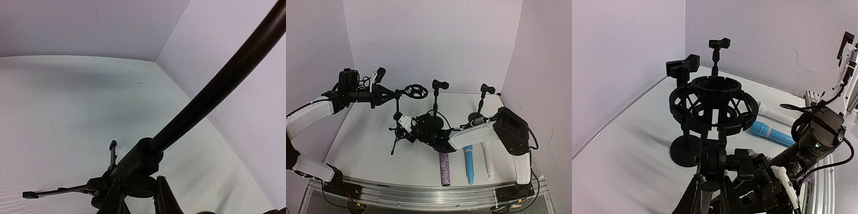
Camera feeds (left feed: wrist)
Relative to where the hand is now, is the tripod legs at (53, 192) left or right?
Left
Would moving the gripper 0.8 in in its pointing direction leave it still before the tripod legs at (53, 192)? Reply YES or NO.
YES
